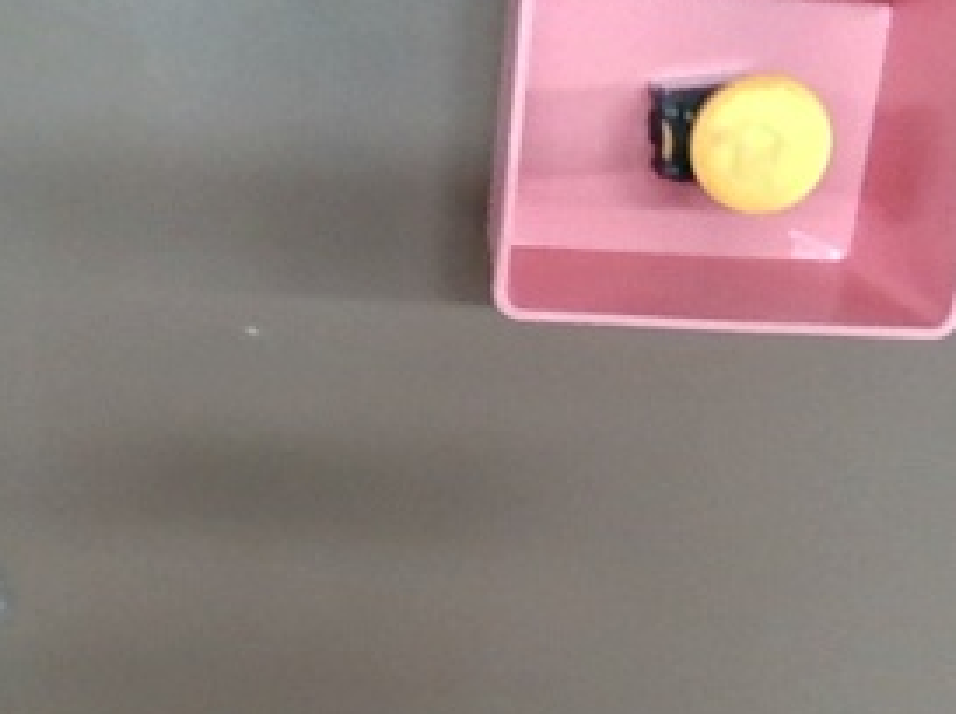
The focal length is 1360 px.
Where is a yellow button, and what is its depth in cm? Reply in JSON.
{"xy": [761, 138], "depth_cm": 37.9}
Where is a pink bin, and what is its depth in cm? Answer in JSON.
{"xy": [901, 43], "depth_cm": 44.3}
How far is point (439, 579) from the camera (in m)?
0.512
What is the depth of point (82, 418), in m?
0.487
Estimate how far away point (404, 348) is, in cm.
48.2
